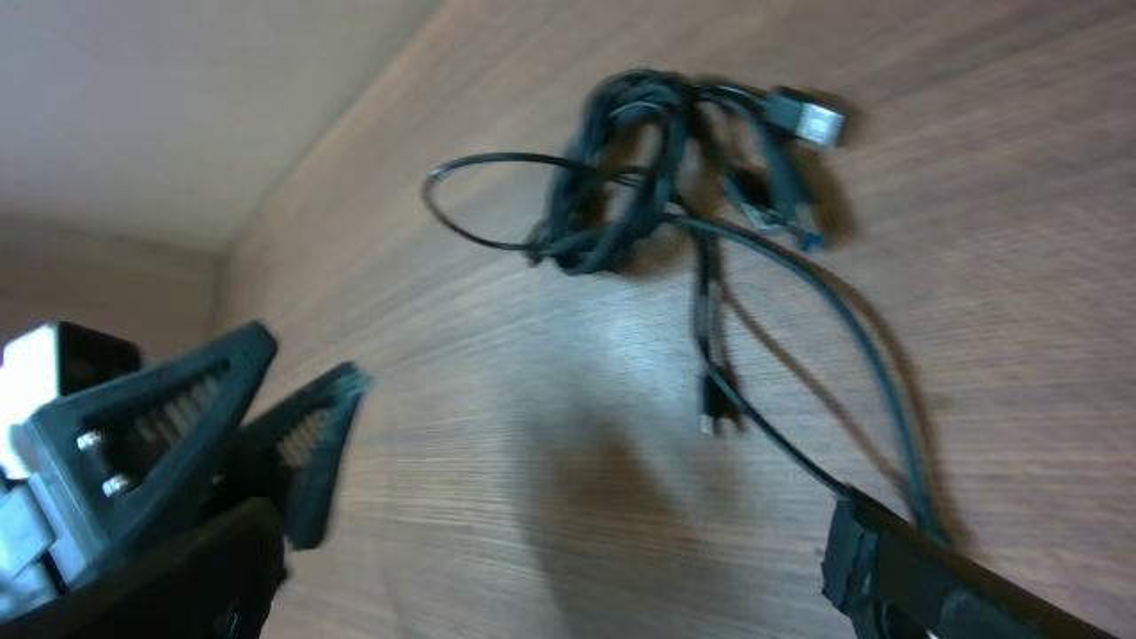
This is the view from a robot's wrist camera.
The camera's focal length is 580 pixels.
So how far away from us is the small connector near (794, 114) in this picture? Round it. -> 0.20 meters
